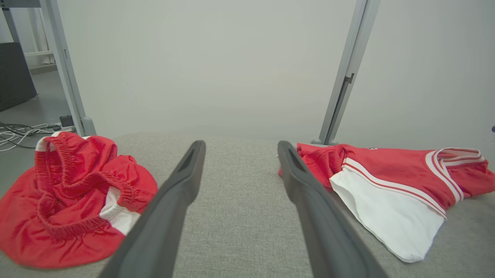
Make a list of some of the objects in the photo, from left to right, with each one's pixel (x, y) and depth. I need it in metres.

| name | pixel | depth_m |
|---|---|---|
| red and white shirt | [79, 199] | 0.232 |
| red and white shirt | [403, 197] | 0.276 |

